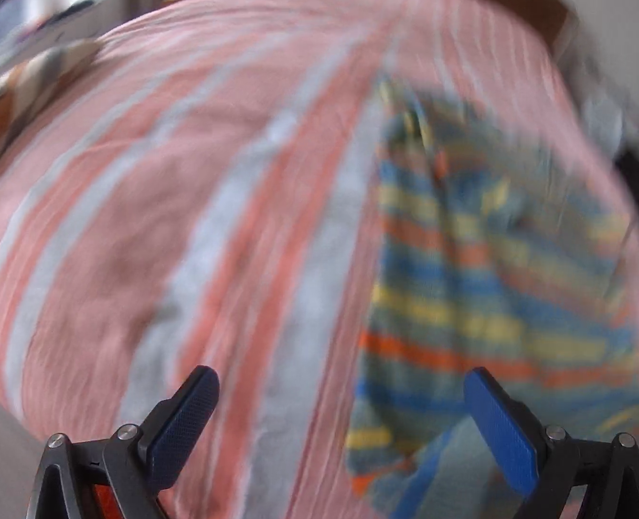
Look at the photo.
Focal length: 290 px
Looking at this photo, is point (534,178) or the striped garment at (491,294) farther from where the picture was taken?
point (534,178)
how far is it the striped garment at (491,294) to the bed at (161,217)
around 231 mm
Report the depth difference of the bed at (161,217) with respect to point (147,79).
around -97 mm
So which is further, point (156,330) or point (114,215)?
point (114,215)
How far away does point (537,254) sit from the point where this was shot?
around 216 mm
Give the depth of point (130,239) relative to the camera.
around 162 mm
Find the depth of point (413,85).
around 360 mm
